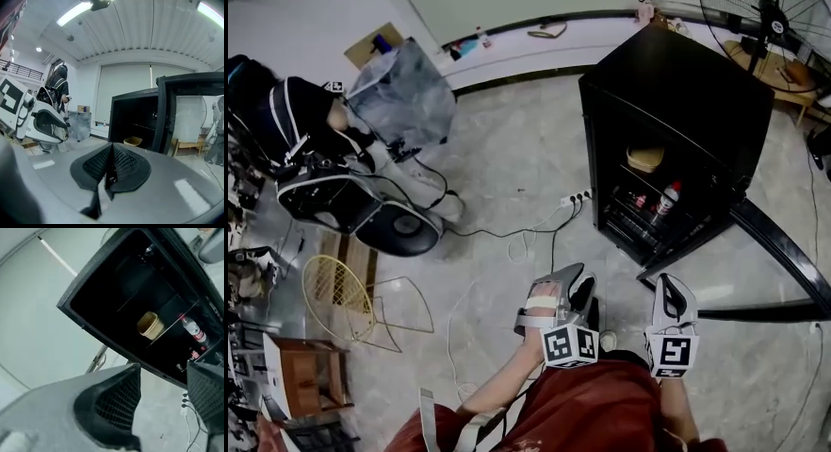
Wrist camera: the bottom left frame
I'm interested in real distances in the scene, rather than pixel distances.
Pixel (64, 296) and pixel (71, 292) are 0.030 m apart.
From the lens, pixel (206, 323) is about 0.483 m away.
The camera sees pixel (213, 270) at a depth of 0.213 m.
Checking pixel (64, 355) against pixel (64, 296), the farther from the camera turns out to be pixel (64, 355).
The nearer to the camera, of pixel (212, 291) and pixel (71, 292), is pixel (212, 291).
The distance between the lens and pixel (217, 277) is 0.221 m.
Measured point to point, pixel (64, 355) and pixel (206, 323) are 1.826 m apart.
